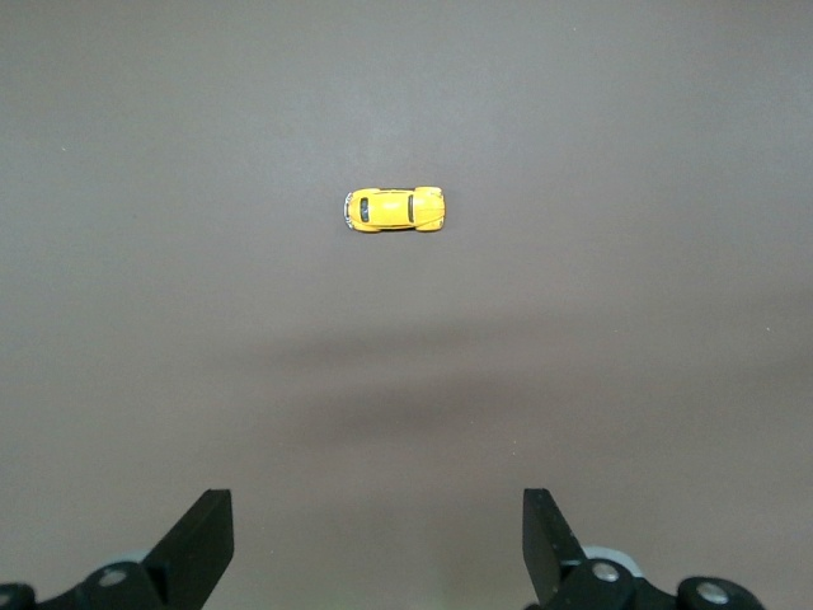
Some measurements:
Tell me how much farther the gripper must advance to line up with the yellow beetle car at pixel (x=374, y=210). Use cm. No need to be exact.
The yellow beetle car at pixel (x=374, y=210) is 38 cm ahead.
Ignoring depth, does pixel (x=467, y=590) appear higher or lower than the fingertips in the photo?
In the photo, pixel (x=467, y=590) appears lower than the fingertips.
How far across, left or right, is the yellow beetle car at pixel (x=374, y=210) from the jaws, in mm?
Roughly 29 mm left for the yellow beetle car at pixel (x=374, y=210).
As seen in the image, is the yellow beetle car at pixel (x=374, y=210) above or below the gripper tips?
The yellow beetle car at pixel (x=374, y=210) appears above the gripper tips in the image.
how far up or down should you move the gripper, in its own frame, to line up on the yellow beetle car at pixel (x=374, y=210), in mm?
For the arm to point straight at the yellow beetle car at pixel (x=374, y=210), its up/down shift in gripper coordinates is 137 mm up.
